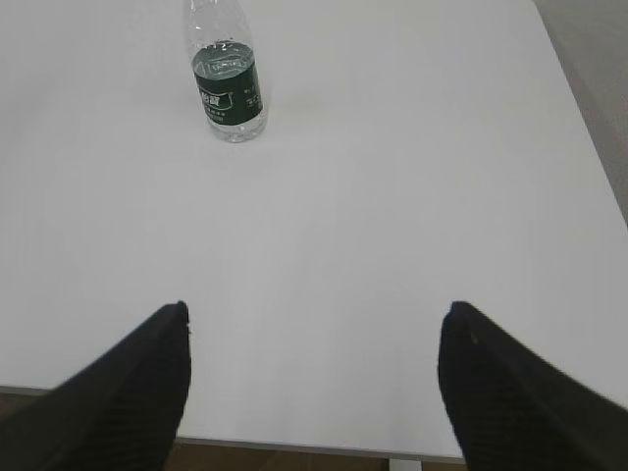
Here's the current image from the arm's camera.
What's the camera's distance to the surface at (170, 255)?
I'd say 41cm.
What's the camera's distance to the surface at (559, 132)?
I'd say 49cm.
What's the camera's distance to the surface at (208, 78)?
I'd say 44cm.
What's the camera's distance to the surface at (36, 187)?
I'd say 46cm.
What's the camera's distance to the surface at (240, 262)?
I'd say 40cm.
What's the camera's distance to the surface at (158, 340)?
I'd say 10cm.
